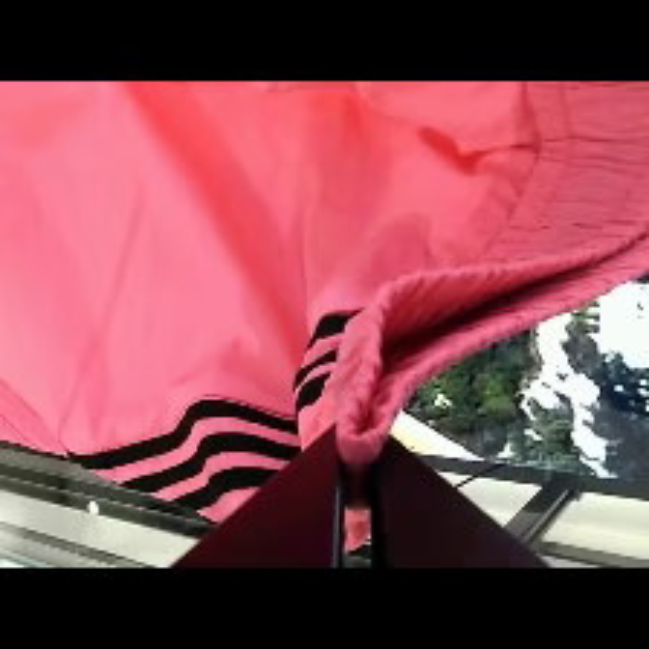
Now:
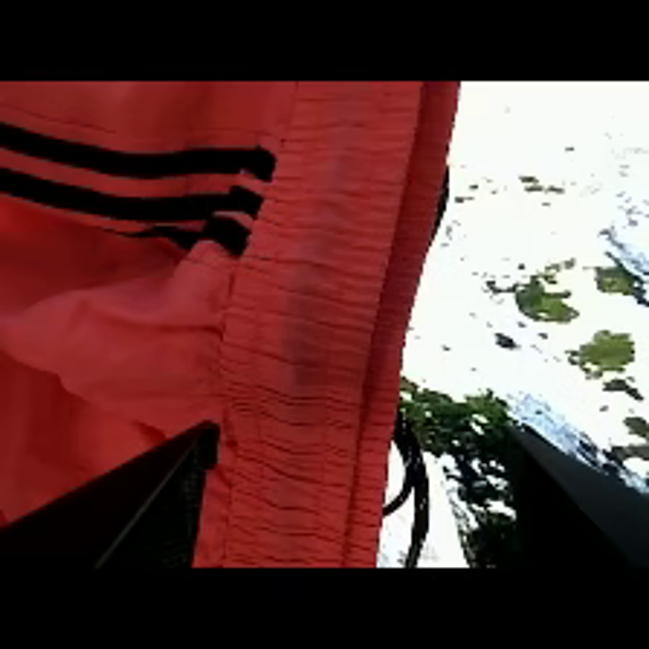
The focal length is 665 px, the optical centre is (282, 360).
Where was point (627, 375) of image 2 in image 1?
out of view
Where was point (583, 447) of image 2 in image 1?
out of view
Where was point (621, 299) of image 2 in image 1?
out of view
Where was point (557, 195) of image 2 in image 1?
out of view
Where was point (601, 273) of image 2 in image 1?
out of view
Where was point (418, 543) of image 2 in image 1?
out of view
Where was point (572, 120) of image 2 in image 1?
out of view
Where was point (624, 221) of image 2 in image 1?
out of view
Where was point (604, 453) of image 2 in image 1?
out of view
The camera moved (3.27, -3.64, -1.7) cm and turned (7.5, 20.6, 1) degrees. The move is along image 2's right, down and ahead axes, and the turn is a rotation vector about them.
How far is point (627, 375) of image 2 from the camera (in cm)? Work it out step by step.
In image 1: out of view, so can't triangulate
Estimated depth ≈ 28.6 cm
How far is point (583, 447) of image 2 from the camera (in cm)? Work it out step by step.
In image 1: out of view, so can't triangulate
Estimated depth ≈ 28.9 cm
